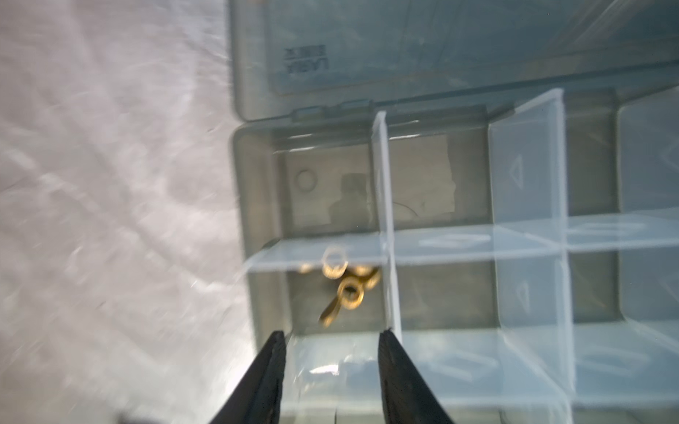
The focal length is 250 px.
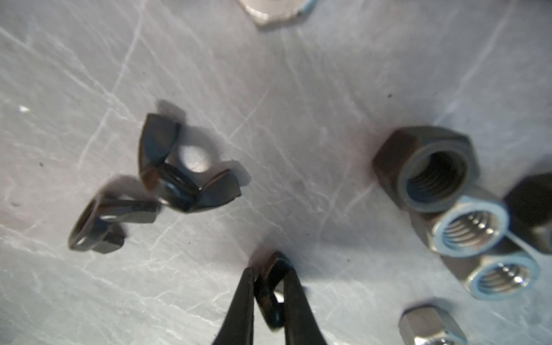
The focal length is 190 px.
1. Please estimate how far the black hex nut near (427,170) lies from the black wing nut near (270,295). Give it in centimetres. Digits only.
7.0
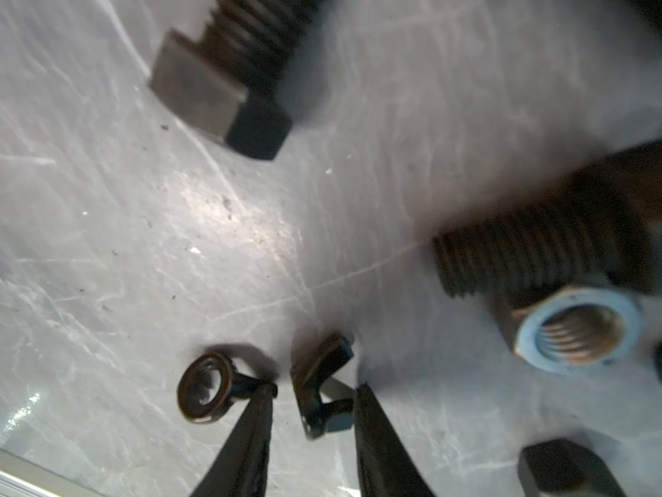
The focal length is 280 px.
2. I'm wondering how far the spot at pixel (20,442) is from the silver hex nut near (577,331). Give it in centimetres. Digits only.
27.3
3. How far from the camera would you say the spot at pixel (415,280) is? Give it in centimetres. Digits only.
7.9
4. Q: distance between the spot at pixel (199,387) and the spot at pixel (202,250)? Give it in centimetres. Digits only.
5.2
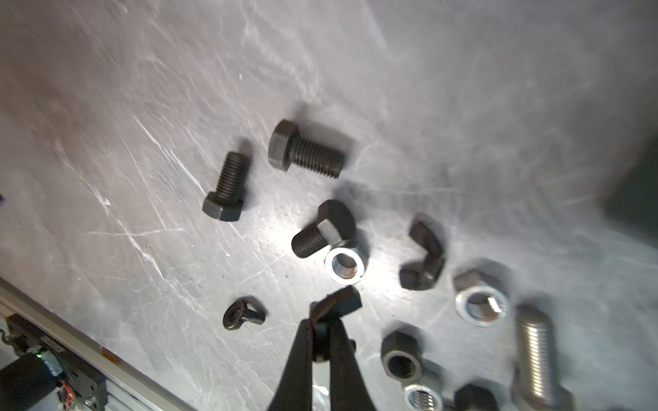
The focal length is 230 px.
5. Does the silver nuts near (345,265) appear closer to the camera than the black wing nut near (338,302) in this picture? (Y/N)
N
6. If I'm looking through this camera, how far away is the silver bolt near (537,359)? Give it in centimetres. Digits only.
11.5
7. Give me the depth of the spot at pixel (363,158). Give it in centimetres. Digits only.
13.2
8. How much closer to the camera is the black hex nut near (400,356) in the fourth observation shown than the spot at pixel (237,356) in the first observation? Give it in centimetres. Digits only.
4.1
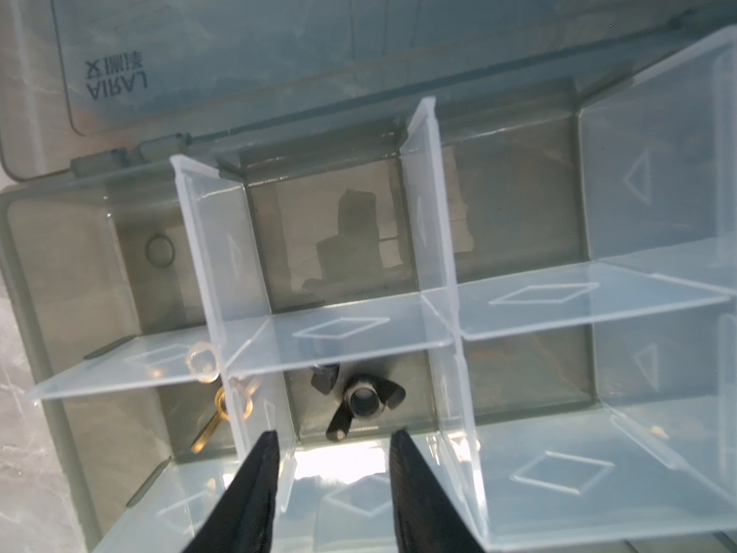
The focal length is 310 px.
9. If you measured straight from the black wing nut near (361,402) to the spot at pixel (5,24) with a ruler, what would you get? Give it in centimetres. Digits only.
23.3
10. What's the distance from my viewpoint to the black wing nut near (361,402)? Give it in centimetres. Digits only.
15.0
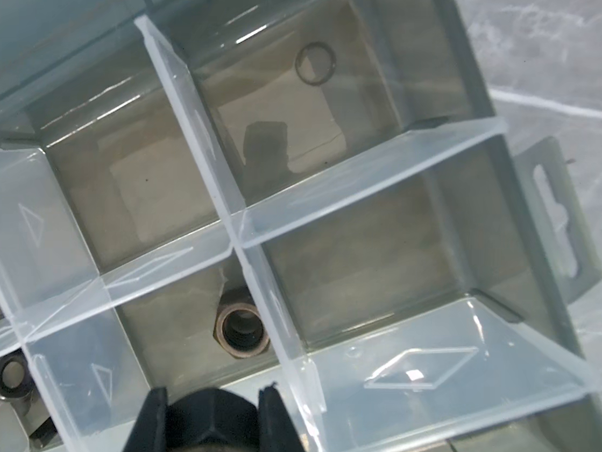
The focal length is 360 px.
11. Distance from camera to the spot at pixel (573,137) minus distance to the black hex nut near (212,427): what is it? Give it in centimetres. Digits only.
8.5
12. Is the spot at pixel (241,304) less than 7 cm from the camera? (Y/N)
N
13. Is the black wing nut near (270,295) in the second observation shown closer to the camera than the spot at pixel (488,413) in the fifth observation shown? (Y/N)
Y
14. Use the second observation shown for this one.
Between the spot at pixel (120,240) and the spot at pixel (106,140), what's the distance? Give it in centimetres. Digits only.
4.7
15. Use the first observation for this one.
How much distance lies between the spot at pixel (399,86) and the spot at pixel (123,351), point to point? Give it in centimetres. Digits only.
28.3
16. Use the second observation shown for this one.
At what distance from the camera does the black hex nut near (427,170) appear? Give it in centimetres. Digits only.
6.4
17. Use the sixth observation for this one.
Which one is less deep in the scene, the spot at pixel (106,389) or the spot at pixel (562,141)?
spot at pixel (106,389)
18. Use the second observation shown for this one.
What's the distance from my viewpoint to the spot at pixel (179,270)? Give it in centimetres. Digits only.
10.0
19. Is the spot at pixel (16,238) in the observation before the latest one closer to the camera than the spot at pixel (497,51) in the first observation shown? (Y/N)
Y
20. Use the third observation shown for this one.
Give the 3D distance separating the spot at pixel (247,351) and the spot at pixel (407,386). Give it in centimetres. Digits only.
5.7
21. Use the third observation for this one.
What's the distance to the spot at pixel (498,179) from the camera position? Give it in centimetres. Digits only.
6.5
